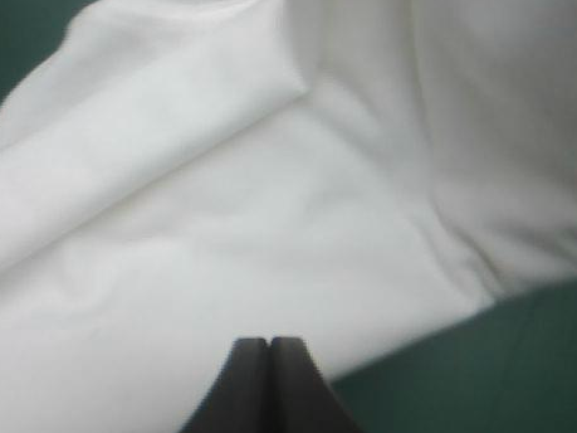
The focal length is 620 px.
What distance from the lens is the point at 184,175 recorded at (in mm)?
224

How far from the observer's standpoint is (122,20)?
0.227m

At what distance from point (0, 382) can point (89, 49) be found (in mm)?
124

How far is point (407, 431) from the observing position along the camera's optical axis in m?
0.224

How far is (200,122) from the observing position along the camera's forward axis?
220mm

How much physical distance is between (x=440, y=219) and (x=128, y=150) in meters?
0.115

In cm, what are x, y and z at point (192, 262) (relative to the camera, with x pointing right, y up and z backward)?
(-3.5, -1.7, -22.4)

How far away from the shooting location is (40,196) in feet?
0.714

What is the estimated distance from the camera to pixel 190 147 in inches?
8.73

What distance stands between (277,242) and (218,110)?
52mm

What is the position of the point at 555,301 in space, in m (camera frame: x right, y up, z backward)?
(0.094, -0.030, -0.225)

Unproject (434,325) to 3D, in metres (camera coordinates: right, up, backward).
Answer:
(0.051, -0.038, -0.222)

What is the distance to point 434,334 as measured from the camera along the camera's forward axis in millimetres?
222

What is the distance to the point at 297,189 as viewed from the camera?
22.4cm

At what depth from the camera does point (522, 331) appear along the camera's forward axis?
0.741ft

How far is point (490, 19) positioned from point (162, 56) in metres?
0.119

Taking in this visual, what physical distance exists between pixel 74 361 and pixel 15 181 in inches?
2.65

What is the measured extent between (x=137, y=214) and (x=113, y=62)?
0.187 feet
